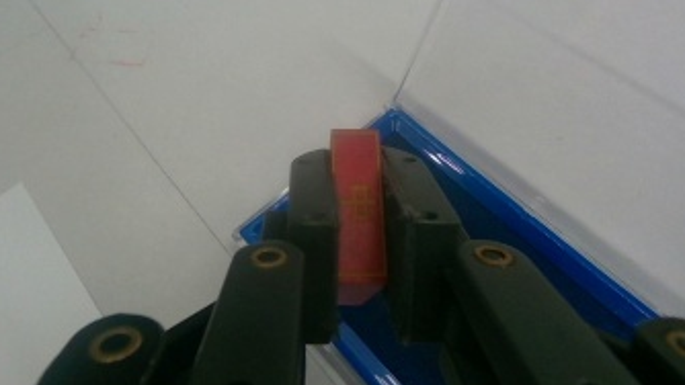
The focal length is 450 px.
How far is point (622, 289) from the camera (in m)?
0.144
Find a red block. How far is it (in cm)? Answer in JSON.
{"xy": [357, 168], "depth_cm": 10.0}
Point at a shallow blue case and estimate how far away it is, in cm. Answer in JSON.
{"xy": [396, 367], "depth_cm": 13.9}
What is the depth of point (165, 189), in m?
0.193
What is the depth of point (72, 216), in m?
0.190
